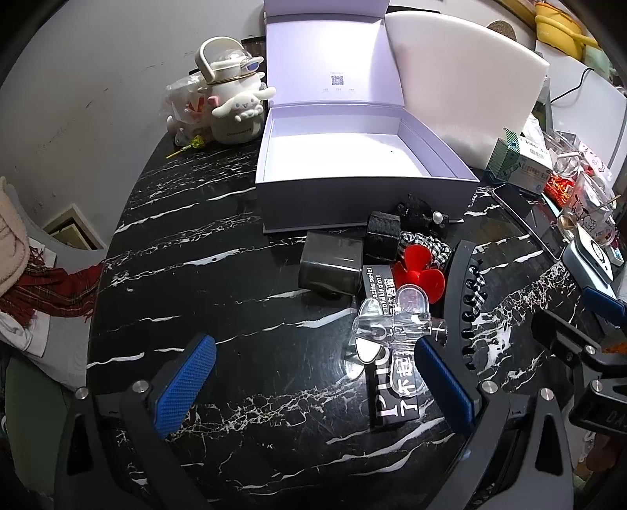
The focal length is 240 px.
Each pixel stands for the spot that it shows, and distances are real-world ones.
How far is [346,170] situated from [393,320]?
0.220 meters

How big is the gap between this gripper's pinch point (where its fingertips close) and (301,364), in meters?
0.046

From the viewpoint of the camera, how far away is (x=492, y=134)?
0.857ft

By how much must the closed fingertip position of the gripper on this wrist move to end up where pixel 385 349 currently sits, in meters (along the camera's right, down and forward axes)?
(0.047, 0.019, 0.013)

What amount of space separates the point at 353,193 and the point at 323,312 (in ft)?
0.343

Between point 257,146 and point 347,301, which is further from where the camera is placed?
point 257,146

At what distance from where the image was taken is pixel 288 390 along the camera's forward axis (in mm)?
148

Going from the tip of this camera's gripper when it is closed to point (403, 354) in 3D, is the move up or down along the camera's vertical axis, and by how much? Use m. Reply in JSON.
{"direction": "down", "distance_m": 0.023}

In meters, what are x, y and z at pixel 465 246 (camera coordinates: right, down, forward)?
(0.119, -0.015, 0.160)

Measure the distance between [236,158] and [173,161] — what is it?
13.4 centimetres

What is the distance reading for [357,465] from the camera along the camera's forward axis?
115 millimetres

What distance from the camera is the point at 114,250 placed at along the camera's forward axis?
0.758 feet

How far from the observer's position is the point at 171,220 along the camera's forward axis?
0.254 meters

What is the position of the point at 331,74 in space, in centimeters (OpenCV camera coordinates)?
(3.0, -30.9, 29.9)

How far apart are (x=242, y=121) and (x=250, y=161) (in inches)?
2.73

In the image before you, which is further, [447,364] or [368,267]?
[368,267]

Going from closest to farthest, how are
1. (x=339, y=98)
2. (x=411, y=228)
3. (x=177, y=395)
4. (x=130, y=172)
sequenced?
(x=177, y=395), (x=411, y=228), (x=339, y=98), (x=130, y=172)

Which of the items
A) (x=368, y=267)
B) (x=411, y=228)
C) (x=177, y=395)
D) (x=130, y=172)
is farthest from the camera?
(x=130, y=172)

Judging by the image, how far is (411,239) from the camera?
0.192 m

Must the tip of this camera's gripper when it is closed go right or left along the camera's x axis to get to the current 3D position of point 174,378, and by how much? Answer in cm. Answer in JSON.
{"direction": "left", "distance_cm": 4.9}

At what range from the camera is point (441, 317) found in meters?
0.147

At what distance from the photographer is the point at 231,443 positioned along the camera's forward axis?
0.123 metres

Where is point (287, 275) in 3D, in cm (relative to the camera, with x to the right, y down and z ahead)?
(-2.1, 0.9, 20.3)

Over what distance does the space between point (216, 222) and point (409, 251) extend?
197 millimetres

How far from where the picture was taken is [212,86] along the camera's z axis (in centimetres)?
26.1

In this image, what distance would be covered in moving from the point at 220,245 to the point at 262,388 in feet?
0.465

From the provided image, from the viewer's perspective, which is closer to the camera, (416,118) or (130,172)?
(416,118)
